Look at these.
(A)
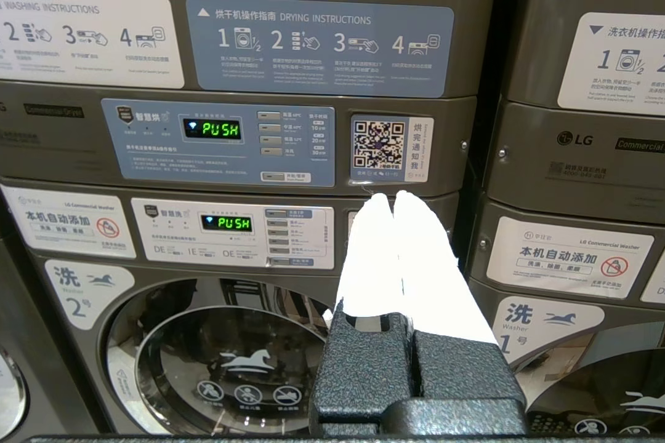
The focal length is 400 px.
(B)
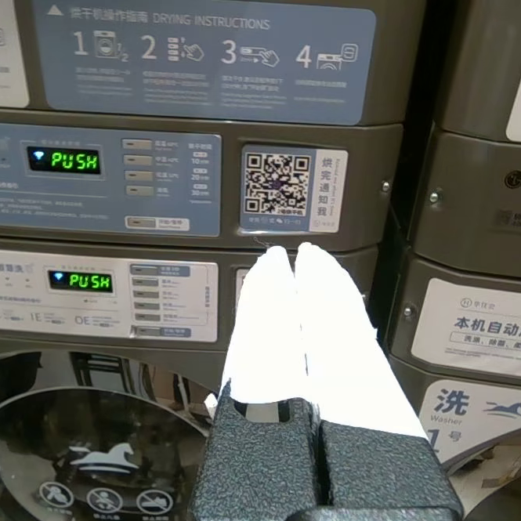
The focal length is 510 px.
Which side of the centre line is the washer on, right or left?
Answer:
left
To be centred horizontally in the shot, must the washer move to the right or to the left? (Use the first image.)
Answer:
left
